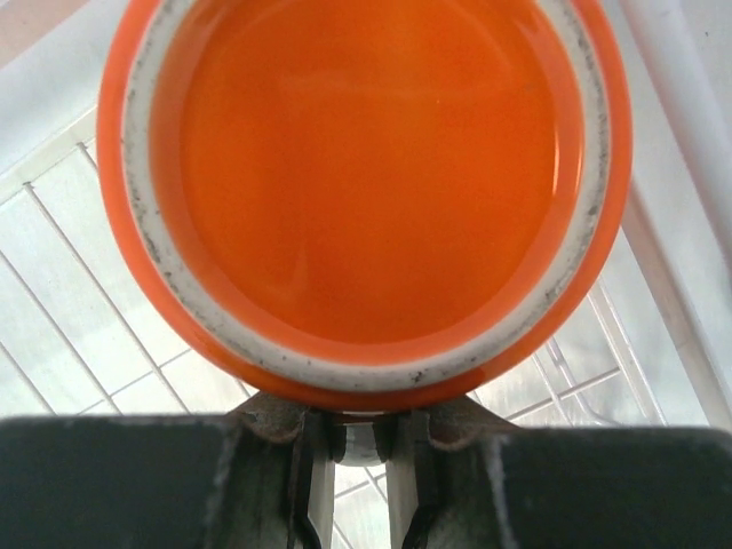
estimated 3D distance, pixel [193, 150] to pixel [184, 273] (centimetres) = 2.1
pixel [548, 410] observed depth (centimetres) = 21.8
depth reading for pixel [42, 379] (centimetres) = 23.2
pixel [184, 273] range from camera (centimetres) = 6.6
